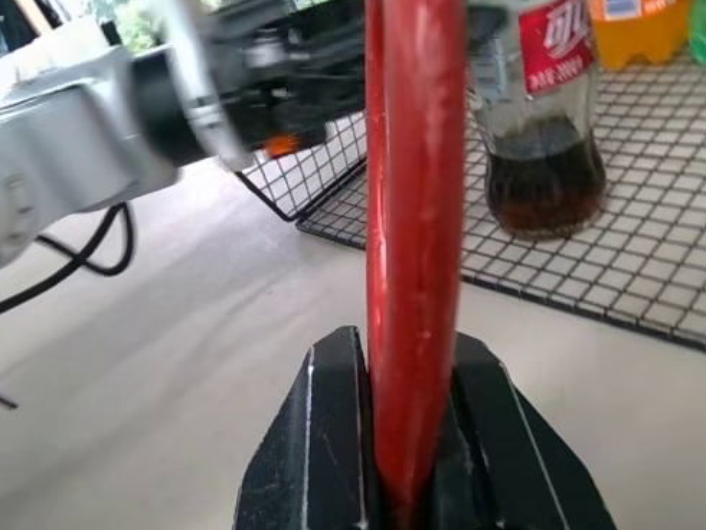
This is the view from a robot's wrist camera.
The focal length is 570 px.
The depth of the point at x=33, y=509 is 245 millimeters.
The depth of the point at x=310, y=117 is 220 millimeters.
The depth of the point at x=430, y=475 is 62 millimeters.
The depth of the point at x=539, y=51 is 222 millimeters.
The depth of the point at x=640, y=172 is 295 millimeters.
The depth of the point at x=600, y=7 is 351 millimeters.
